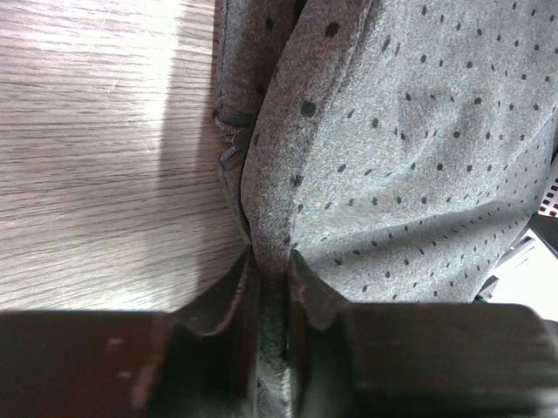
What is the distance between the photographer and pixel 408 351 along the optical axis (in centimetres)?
3.2

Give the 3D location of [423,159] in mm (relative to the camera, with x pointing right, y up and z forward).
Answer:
(87, 31, 206)

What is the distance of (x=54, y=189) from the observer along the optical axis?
10.1 centimetres

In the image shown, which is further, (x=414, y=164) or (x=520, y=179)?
(x=520, y=179)

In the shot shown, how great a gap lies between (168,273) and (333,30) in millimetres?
111

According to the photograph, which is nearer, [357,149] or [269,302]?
[269,302]

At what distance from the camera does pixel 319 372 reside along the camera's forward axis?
5.5 centimetres

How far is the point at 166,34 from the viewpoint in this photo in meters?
0.101

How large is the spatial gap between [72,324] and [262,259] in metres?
0.093

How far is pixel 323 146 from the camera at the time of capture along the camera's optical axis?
0.143m

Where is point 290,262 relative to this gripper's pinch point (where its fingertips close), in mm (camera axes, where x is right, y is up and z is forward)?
(7, 1, -32)

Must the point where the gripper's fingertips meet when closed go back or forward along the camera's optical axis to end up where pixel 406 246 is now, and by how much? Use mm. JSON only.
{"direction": "forward", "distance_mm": 72}

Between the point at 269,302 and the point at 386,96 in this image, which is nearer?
the point at 269,302

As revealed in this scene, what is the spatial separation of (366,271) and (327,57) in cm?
12.3

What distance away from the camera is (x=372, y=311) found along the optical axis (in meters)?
0.035

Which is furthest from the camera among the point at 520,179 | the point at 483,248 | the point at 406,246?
the point at 520,179

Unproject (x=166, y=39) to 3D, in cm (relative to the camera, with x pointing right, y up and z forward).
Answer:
(-3.4, 5.1, 10.2)

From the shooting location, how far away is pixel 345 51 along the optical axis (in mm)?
115

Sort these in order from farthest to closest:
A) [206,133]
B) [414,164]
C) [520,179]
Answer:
1. [520,179]
2. [414,164]
3. [206,133]

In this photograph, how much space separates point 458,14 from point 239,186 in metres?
0.155

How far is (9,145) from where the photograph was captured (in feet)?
0.293

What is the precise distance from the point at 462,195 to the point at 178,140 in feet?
0.697

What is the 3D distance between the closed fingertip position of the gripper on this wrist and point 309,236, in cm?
2.6

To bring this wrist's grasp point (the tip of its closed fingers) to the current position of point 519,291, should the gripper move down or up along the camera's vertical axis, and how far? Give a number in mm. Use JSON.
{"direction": "down", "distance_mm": 152}

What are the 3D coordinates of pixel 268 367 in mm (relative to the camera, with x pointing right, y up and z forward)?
(-4, -62, 134)

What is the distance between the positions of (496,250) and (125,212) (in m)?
0.321

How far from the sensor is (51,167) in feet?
0.321
